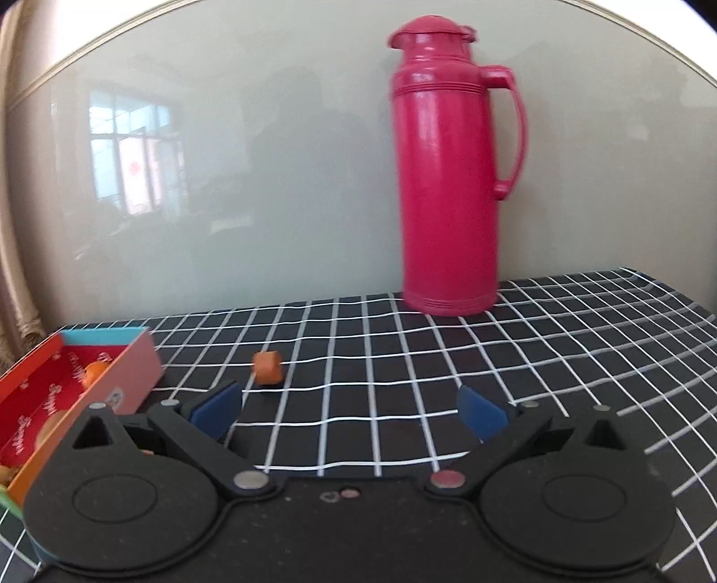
estimated 3D distance, point (x=595, y=124) to point (x=426, y=419) ... 22.7 inches
point (x=595, y=124) behind point (x=426, y=419) (depth) ... 6.3 inches
lens-to-point (x=320, y=165) distance ... 17.7 inches
which nearer point (x=175, y=561) vs point (x=347, y=41) ... point (x=175, y=561)
farthest of point (x=622, y=240) and point (x=321, y=431) ... point (x=622, y=240)
direct distance point (x=321, y=431)–point (x=347, y=41) ... 19.7 inches
point (x=622, y=240)–point (x=175, y=561) distance ... 28.8 inches
